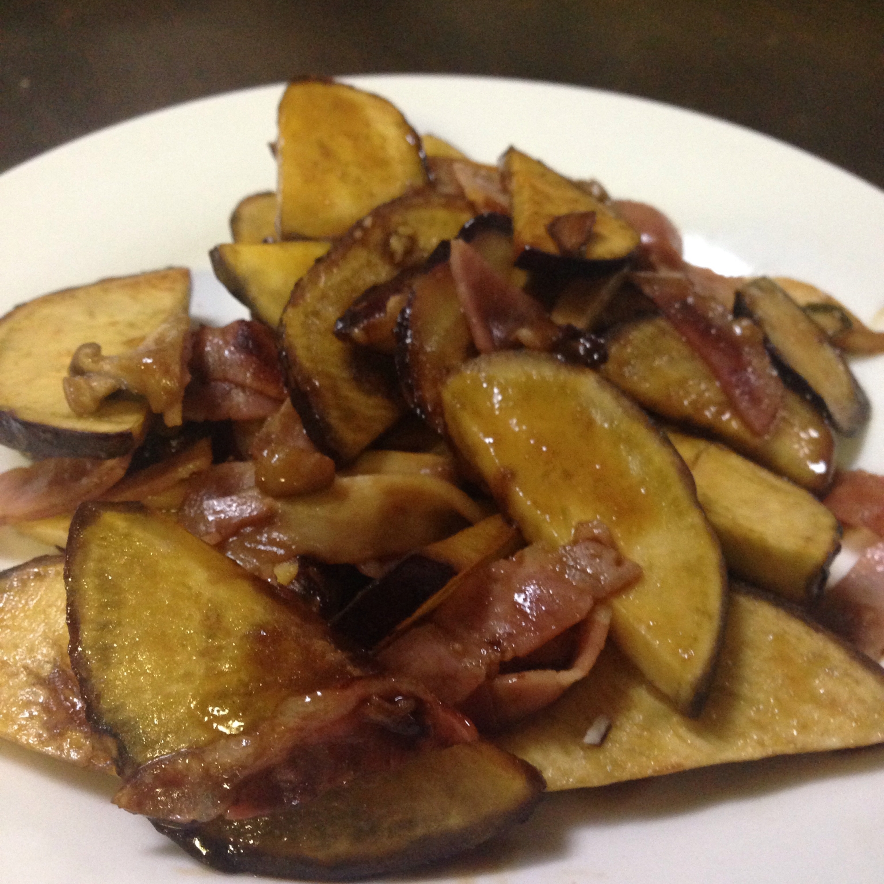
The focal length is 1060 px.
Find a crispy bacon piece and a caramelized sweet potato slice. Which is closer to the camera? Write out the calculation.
Crispy bacon piece: pixel (297, 753), depth ~ 14.3 cm
Caramelized sweet potato slice: pixel (610, 482), depth ~ 16.6 cm
Comparison: 14.3 < 16.6
Closer to the camera: crispy bacon piece
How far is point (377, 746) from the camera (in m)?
0.145
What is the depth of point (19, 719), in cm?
15.9
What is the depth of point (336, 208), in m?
0.213
